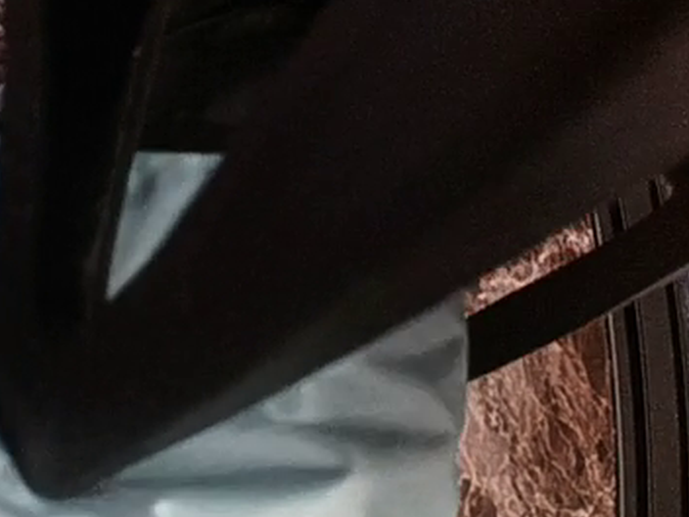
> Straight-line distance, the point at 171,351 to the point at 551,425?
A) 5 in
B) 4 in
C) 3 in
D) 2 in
A) 5 in
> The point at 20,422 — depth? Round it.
2 in
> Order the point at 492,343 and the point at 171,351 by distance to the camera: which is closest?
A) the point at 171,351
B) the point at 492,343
A) the point at 171,351
